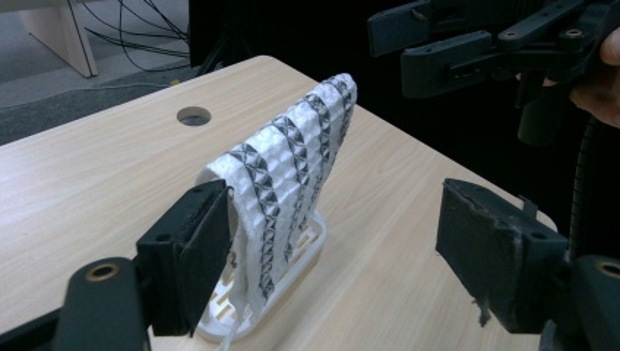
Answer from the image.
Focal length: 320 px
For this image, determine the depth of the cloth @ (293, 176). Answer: 18.3 cm
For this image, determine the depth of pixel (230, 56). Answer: 146.3 cm
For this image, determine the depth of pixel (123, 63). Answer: 159.8 cm
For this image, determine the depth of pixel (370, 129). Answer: 54.6 cm
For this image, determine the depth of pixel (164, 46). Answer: 180.1 cm
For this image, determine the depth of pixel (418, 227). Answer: 41.4 cm
